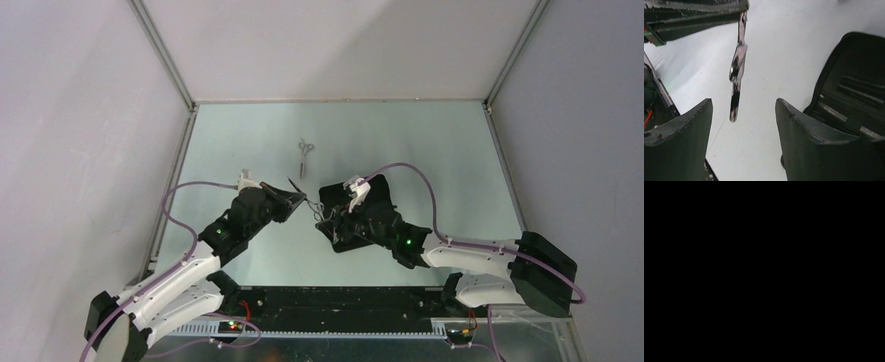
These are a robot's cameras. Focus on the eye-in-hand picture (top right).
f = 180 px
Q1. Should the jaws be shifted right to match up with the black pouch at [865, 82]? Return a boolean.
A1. True

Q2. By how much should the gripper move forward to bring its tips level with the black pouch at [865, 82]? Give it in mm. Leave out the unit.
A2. 61

